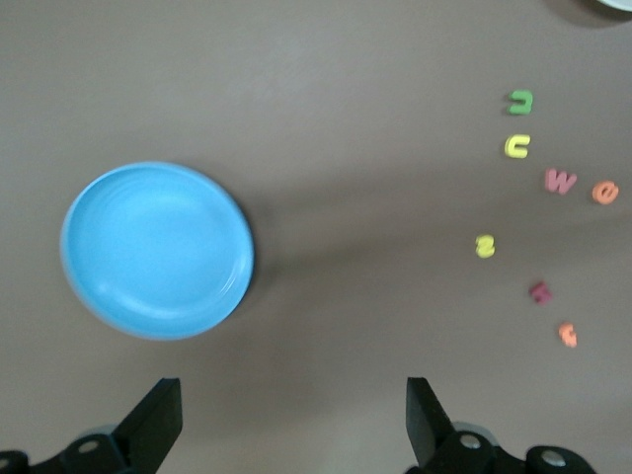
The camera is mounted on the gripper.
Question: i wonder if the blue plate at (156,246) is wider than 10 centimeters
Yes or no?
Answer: Yes.

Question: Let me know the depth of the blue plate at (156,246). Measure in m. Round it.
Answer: 0.42 meters.

